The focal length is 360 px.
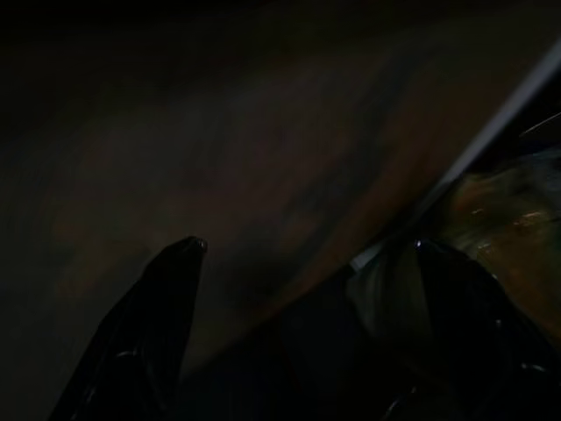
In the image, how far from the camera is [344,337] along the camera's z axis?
861mm

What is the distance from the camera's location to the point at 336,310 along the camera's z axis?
874 millimetres

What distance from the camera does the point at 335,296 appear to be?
2.899 ft
